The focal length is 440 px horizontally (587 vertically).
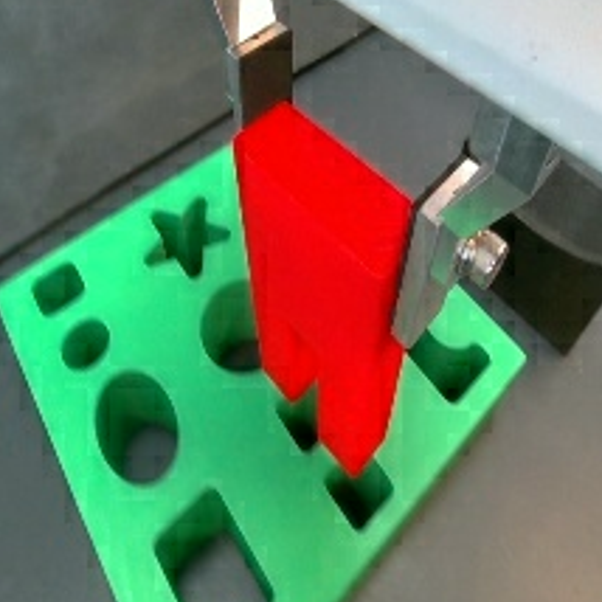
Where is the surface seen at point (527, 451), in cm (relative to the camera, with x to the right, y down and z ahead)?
(14.7, 7.4, 28.1)

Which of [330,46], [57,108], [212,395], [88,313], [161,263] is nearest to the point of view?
[212,395]

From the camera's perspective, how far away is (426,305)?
0.386ft

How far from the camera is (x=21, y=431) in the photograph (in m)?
0.277

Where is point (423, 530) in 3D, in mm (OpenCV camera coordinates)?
(72, 102, 255)

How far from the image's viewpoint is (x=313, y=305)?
145mm

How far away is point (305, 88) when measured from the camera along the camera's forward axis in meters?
0.465

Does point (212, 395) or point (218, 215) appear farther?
point (218, 215)

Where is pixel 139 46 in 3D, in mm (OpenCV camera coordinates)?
(-140, -165, 386)

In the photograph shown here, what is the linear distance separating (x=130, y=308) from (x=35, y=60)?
0.196 metres

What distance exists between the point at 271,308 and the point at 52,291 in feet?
0.603

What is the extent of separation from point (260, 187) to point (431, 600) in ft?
0.652

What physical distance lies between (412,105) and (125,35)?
276 mm

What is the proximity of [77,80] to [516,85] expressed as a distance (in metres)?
0.382

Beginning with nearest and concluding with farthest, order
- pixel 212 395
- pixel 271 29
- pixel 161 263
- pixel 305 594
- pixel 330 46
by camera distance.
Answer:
pixel 271 29
pixel 305 594
pixel 212 395
pixel 161 263
pixel 330 46

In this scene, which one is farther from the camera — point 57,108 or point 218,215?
point 57,108

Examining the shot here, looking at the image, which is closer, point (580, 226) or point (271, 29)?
point (271, 29)

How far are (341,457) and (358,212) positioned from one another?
0.093 meters

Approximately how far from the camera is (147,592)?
190 mm

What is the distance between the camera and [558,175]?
1.209ft

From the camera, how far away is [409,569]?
244 mm

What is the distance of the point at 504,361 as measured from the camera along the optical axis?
0.254 meters

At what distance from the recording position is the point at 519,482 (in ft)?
0.888
